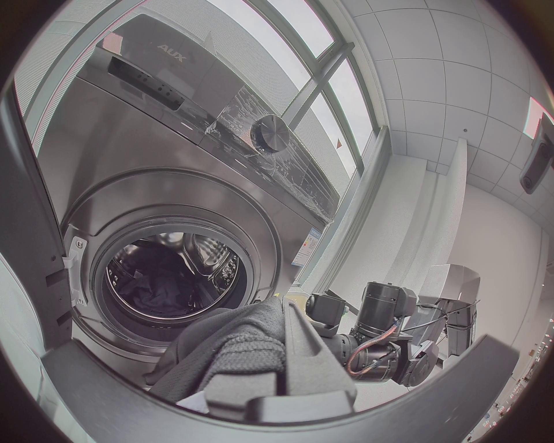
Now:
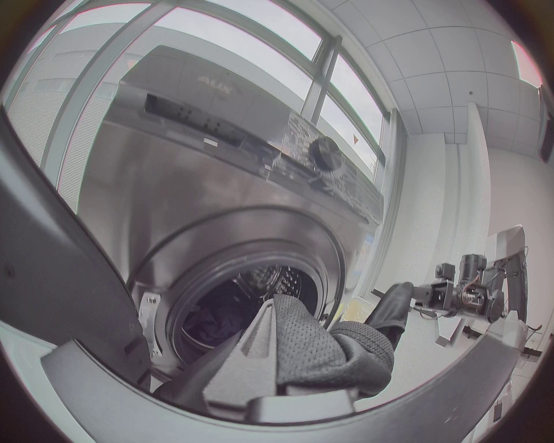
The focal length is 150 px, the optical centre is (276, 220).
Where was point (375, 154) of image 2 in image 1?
[355, 163]
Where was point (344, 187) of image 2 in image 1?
[287, 172]
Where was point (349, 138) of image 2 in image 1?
[334, 141]
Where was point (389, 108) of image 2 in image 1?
[381, 124]
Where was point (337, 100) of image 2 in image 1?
[329, 101]
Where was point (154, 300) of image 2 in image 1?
[81, 245]
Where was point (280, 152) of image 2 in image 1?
[215, 120]
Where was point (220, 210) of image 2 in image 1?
[147, 166]
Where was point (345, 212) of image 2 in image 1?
[286, 199]
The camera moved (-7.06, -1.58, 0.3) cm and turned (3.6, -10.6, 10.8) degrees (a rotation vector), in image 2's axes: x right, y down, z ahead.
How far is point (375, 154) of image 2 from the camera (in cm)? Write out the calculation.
Match in image 1: (355, 163)
Lens distortion: too large to triangulate
Estimated depth ≈ 170.8 cm
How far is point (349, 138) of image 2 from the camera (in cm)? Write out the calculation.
Match in image 1: (334, 141)
Lens distortion: too large to triangulate
Estimated depth ≈ 137.2 cm
